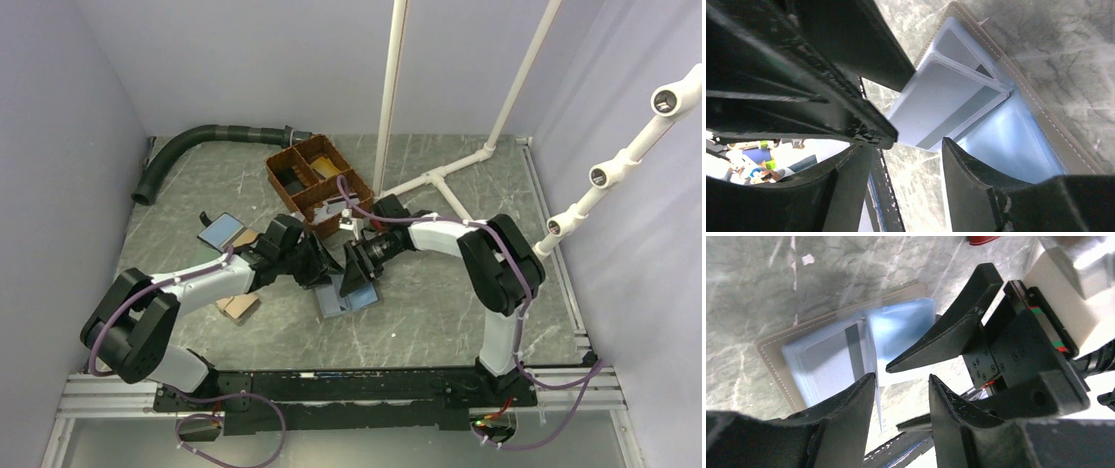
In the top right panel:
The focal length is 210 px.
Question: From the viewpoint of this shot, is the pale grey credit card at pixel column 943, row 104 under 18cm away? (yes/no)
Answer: Yes.

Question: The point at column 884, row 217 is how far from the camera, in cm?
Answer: Approx. 33.4cm.

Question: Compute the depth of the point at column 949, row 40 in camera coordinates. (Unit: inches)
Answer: Approx. 5.7in.

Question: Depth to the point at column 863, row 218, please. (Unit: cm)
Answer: Approx. 41.9cm.

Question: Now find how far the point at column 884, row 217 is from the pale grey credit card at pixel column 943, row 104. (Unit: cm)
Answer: Approx. 27.2cm.

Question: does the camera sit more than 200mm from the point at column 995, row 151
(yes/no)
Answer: No.

